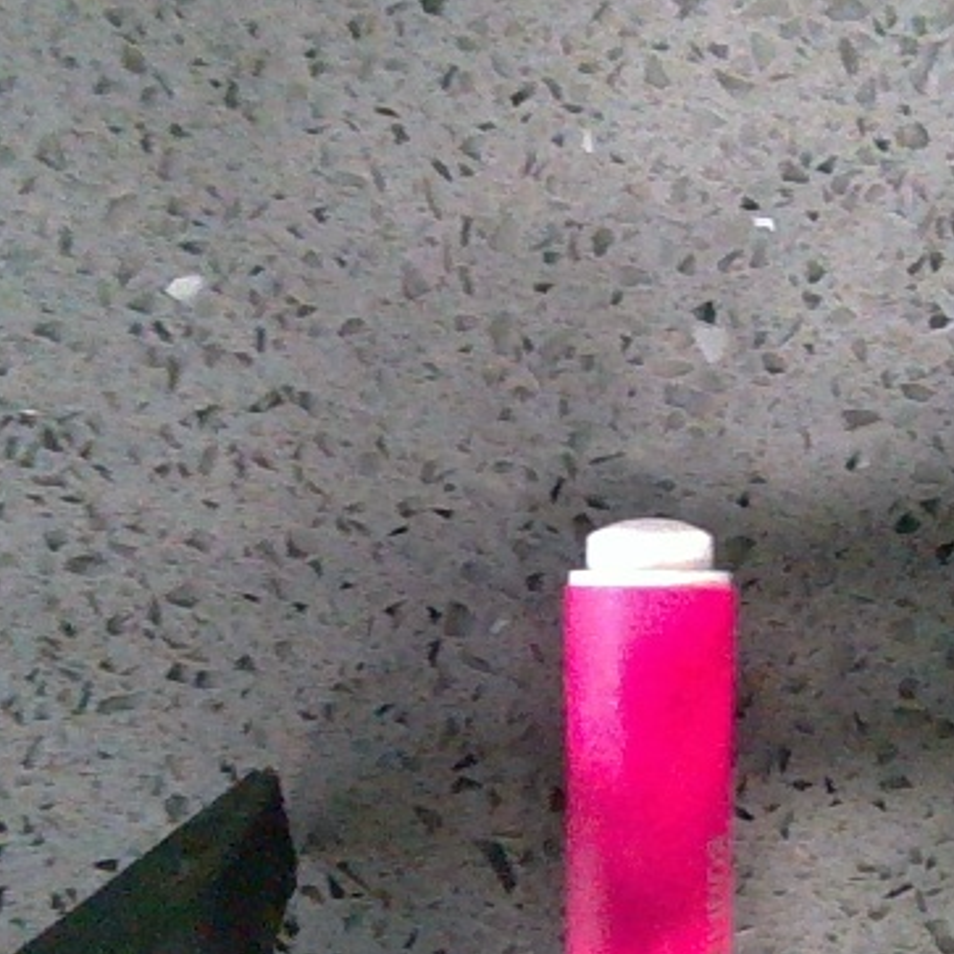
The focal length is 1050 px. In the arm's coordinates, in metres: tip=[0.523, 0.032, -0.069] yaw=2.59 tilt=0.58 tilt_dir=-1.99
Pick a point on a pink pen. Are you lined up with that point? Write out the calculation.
Pink pen: pixel (650, 613)
Spot straight below the gripper: (685, 809)
Error right in the image ~ -0.003 m
Error up in the image ~ 0.018 m
Image right, in the arm's axes = (cos(yaw), sin(yaw)) = (cos(2.59), sin(2.59)) = (-0.852, 0.524)
Image up, in the arm's axes = (-sin(yaw), cos(yaw)) = (-0.524, -0.852)
Move = error right * image right + error up * image up = -0.003 * (-0.852, 0.524) + 0.018 * (-0.524, -0.852) = (-0.007, -0.017) m
Target = tip + move = (0.523, 0.032) + (-0.007, -0.017) = (0.516, 0.015) m
Length of the move = sqrt((-0.007)**2 + (-0.017)**2) = 0.018 m
Lined up (within 0.02 m)? 0.018 < 0.02, so yes
